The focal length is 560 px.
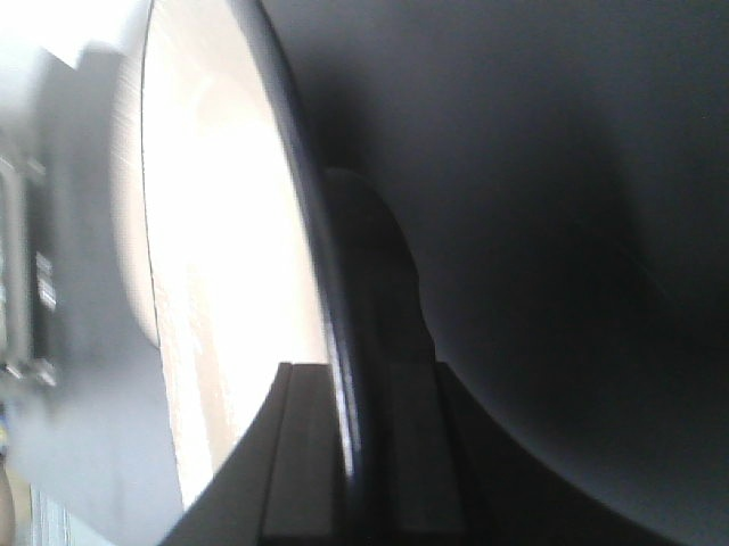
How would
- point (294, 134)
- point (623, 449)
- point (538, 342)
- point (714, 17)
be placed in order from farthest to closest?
1. point (538, 342)
2. point (623, 449)
3. point (714, 17)
4. point (294, 134)

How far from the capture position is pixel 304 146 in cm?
9.3

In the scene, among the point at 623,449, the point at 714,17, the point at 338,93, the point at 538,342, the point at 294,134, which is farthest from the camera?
the point at 338,93

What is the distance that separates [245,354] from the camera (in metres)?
0.219

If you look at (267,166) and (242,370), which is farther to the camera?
(242,370)

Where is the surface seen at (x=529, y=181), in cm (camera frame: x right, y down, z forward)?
(6.1, -2.8, 20.9)

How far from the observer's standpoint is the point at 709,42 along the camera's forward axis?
0.538 ft

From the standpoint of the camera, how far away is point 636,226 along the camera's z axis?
0.180m

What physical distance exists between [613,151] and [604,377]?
0.244 ft

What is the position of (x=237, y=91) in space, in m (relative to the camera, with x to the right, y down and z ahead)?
(-0.038, -0.049, 0.170)

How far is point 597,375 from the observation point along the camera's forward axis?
18.9 centimetres

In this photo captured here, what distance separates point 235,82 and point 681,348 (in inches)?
6.03

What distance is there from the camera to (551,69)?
0.203m

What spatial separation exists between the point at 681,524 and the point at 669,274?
7.6cm

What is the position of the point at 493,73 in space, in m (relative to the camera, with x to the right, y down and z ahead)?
(0.051, -0.072, 0.224)

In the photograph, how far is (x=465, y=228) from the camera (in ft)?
0.760

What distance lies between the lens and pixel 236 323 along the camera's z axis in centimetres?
21.9

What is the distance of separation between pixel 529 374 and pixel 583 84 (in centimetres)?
10.5

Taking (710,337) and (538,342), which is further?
(538,342)

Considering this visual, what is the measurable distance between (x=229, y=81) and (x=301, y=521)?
132 mm

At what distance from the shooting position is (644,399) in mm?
179

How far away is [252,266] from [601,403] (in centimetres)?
13.1

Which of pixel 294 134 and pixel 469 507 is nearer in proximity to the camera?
pixel 469 507
